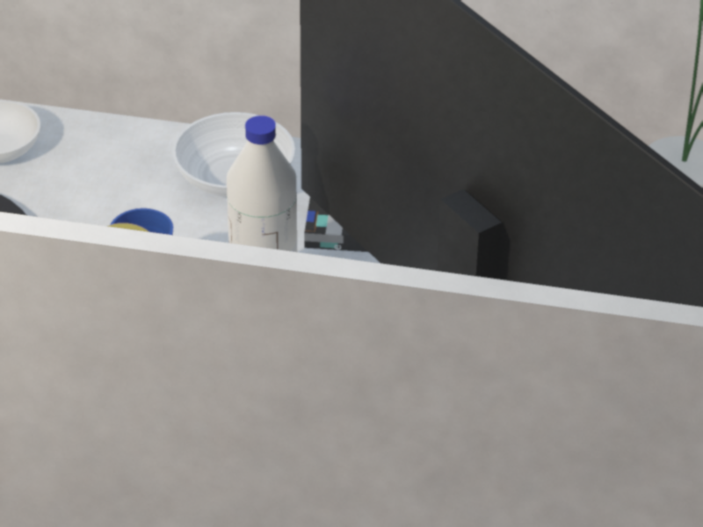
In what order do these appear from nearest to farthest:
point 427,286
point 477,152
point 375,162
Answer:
point 427,286 < point 477,152 < point 375,162

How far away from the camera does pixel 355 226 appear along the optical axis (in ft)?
6.66

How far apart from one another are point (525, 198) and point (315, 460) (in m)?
0.30

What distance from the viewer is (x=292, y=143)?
2.26 meters

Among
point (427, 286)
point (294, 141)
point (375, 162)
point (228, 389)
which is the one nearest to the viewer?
point (427, 286)

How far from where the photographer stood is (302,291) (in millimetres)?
1516

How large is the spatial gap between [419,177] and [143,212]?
1.163 ft

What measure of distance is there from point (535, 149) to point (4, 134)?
2.704 feet

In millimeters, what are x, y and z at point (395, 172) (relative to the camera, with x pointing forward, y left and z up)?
(1919, -41, 84)

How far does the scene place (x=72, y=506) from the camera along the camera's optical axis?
172.5 cm

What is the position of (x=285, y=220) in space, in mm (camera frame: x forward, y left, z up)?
(2044, 65, 42)

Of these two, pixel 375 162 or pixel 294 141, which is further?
pixel 294 141

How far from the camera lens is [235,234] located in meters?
2.06

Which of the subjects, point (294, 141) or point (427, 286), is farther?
point (294, 141)

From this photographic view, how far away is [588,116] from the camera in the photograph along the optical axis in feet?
5.32

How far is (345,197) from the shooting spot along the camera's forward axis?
2.02 m

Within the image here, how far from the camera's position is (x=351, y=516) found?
1.67 m

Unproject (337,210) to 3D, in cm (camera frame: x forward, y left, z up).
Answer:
(204.8, 1.3, 5.2)

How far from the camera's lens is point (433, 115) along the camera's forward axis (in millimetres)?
1821

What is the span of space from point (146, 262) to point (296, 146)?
80.9 centimetres

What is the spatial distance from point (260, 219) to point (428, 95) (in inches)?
11.22

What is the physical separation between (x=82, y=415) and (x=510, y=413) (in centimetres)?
34.7
